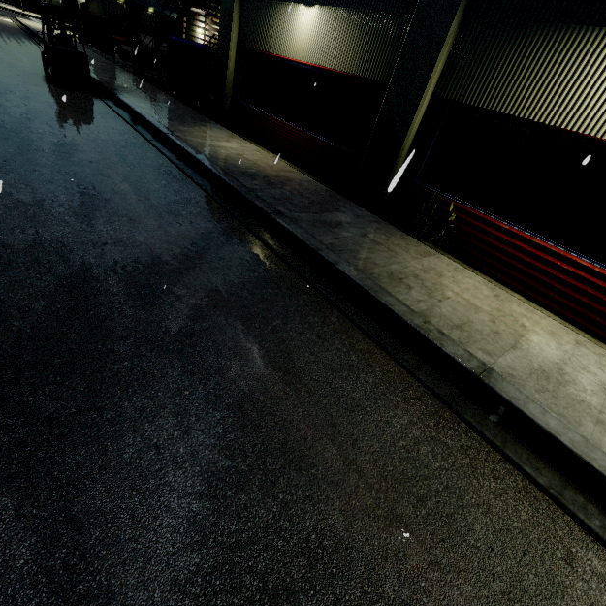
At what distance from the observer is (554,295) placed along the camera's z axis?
5.45 m

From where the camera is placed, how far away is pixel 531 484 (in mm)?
2748

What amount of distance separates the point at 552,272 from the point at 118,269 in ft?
22.0

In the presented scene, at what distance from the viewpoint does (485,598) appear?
1976 mm

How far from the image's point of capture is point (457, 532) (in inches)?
88.6

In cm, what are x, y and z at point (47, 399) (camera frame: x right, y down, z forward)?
(-184, 70, 223)

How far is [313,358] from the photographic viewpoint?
3.29 m

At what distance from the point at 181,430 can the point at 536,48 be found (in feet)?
24.0

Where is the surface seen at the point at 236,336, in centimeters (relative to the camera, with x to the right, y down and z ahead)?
(-70, 35, 324)

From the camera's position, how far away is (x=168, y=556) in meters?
1.73

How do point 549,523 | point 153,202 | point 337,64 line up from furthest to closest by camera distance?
1. point 337,64
2. point 153,202
3. point 549,523

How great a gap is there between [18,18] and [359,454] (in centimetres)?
4608

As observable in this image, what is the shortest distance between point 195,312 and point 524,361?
12.9 ft

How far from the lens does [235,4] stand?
32.5 feet

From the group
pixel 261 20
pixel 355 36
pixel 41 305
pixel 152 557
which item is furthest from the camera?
pixel 261 20

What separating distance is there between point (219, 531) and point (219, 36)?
14.2m

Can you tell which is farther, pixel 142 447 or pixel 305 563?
pixel 142 447

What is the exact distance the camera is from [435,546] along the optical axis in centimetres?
214

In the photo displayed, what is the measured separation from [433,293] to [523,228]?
2.53 meters

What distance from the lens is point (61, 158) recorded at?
5.78 meters

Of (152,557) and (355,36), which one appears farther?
(355,36)

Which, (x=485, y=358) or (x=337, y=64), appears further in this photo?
(x=337, y=64)

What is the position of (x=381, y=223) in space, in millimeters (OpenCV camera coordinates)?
(1718, -1743, 6806)
